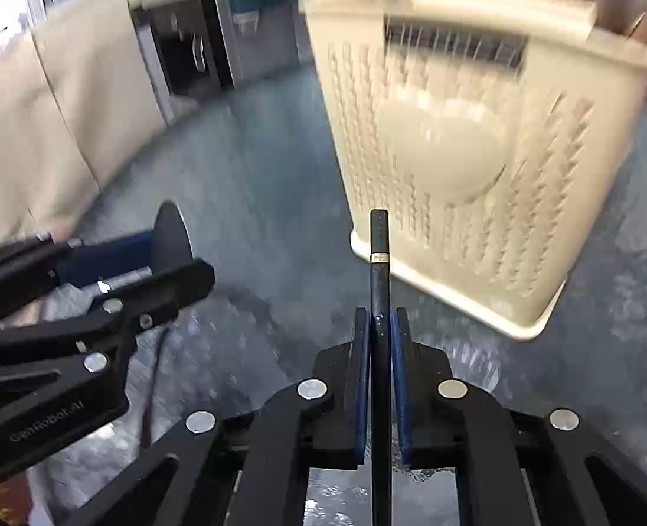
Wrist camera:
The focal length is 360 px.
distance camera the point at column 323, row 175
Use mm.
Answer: About 300 mm.
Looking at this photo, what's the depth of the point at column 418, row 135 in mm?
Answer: About 132 mm.
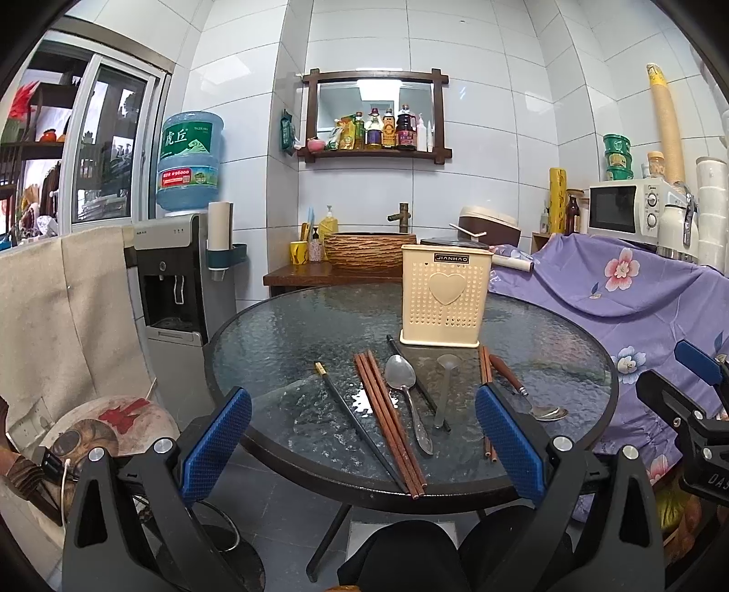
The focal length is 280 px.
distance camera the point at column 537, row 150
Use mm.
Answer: About 1172 mm.
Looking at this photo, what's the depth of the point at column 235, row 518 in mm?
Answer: About 677 mm.
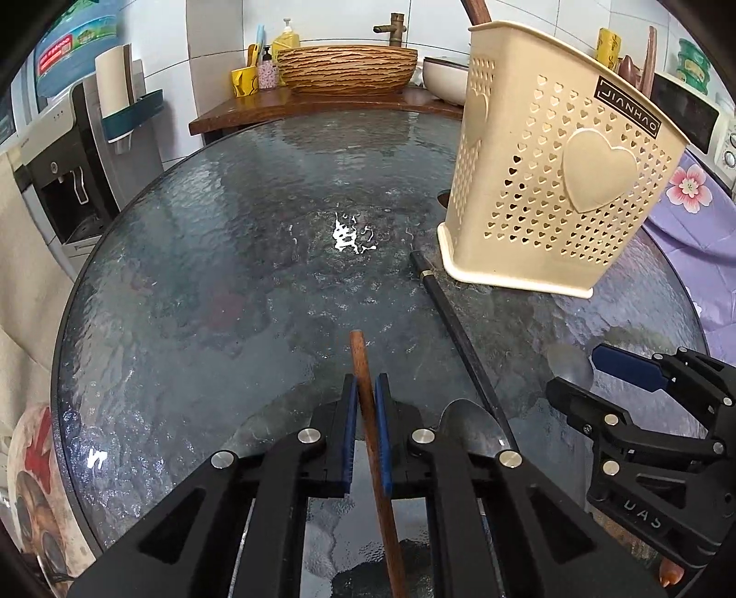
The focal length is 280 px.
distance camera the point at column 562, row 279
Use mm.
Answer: About 167 mm.
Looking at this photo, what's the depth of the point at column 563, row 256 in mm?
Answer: About 149 mm.
